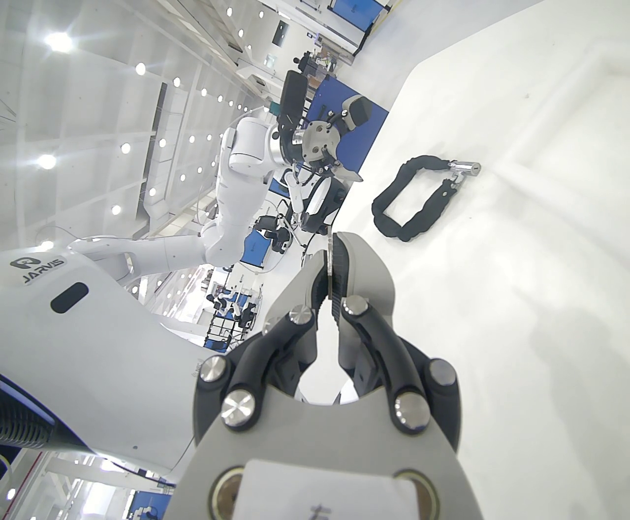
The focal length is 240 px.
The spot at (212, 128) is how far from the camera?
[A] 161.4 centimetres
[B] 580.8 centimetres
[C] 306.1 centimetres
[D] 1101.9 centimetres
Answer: B
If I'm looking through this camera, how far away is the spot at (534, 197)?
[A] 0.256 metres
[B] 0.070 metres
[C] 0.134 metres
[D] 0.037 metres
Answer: A
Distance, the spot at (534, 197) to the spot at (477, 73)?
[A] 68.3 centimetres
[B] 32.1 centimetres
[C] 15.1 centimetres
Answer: B
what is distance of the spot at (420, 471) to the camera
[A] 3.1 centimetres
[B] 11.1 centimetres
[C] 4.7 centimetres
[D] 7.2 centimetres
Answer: C
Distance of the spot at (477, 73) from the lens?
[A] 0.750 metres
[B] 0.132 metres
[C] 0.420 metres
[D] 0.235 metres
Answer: C
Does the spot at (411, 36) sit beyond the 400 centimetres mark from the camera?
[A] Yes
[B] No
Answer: B
